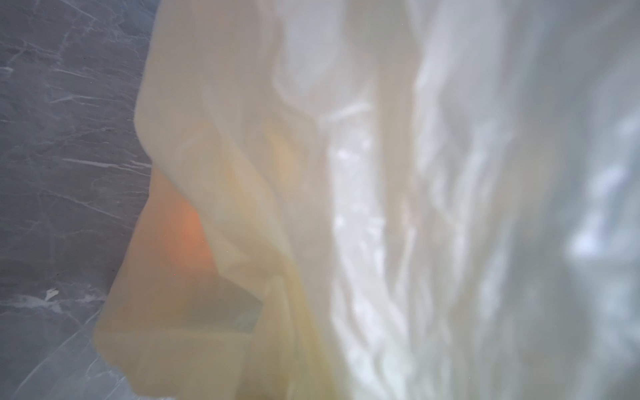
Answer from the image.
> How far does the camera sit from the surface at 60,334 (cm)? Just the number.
16.0
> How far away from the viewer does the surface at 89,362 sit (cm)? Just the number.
16.5
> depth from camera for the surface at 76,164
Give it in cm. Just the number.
17.4
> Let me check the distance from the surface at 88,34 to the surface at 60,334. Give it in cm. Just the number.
22.0
